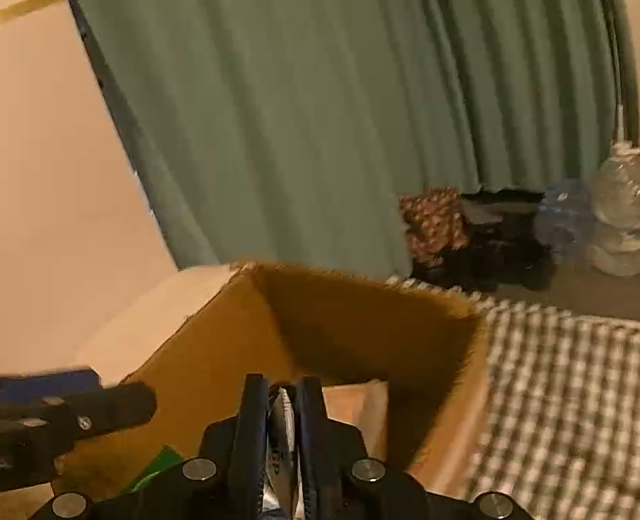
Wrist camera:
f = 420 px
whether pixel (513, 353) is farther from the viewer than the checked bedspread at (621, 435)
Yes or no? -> yes
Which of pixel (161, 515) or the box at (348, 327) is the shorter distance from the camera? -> pixel (161, 515)
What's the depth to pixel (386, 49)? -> approximately 137.9 centimeters
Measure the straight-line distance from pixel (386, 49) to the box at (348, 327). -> approximately 134.0 centimeters
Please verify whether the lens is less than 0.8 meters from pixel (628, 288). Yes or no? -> no
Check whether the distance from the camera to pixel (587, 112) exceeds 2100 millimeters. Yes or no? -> no
